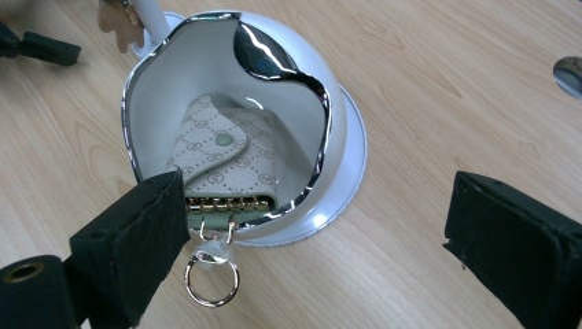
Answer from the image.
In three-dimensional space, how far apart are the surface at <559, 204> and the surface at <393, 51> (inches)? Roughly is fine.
8 inches
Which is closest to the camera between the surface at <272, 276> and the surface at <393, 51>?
the surface at <272, 276>
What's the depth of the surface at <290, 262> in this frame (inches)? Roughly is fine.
9 inches
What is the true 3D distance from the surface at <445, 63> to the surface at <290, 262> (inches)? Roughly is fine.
9 inches
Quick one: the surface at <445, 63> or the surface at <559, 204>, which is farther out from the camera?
the surface at <445, 63>
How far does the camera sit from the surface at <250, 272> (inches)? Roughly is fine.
9 inches
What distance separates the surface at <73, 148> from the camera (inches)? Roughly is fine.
10 inches
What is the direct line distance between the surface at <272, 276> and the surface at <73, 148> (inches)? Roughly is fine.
8 inches
